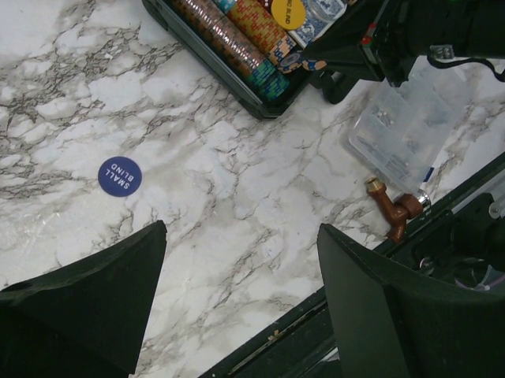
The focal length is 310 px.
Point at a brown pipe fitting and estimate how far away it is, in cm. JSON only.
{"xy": [407, 208], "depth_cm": 46.1}
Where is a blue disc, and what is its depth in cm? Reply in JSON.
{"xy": [120, 175], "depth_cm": 36.1}
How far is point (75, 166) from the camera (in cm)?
34.9
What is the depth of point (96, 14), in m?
0.355
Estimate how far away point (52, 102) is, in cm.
34.1
